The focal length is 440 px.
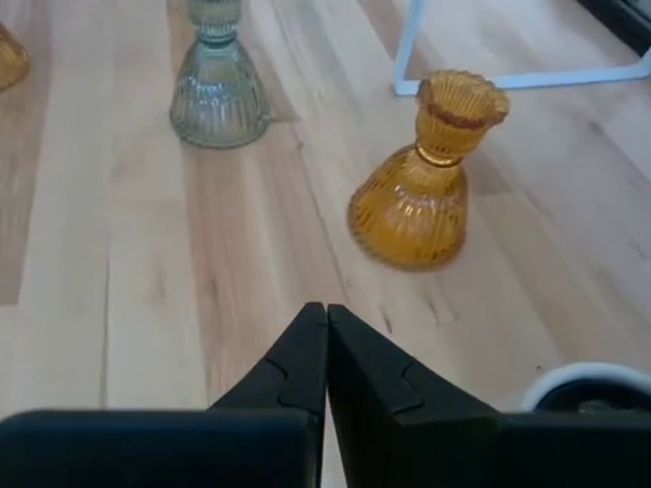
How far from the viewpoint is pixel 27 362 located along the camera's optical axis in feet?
0.61

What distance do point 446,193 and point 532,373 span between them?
3.80 inches

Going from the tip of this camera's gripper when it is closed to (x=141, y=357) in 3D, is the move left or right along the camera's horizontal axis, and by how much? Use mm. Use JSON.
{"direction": "left", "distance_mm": 85}

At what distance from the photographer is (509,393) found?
8.39 inches

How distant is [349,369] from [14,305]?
0.650 ft

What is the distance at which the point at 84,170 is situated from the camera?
254mm

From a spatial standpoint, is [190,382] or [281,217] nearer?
[190,382]

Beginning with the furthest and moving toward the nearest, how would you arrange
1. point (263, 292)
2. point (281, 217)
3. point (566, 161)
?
point (566, 161), point (281, 217), point (263, 292)

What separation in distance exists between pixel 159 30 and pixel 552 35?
34.5 cm

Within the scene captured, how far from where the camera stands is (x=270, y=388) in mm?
63

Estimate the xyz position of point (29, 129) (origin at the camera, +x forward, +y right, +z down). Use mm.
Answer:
(267, -192, -74)

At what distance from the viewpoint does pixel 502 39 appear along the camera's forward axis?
0.40 m

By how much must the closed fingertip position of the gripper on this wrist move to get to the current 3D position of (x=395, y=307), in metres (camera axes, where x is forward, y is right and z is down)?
(0.121, 0.035, 0.014)

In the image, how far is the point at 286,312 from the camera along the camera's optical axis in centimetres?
22.0

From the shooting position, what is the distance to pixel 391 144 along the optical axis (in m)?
0.30

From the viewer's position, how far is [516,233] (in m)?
0.27

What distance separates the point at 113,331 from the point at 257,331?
0.225 feet

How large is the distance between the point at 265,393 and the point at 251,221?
0.19 m

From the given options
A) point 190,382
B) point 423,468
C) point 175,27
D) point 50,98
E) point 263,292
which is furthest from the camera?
point 175,27

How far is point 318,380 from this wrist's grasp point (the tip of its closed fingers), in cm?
4.3

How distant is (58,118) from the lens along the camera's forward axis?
0.28m

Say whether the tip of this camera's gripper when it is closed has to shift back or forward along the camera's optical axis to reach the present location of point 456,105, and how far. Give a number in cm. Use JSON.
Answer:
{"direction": "forward", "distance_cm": 7.8}

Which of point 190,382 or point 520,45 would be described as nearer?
point 190,382

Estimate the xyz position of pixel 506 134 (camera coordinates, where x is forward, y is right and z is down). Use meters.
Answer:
(0.323, 0.127, -0.077)

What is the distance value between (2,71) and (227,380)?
0.27 meters

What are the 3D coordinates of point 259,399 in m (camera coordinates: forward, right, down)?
(0.060, -0.009, 0.021)

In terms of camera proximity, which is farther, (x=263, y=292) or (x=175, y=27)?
(x=175, y=27)
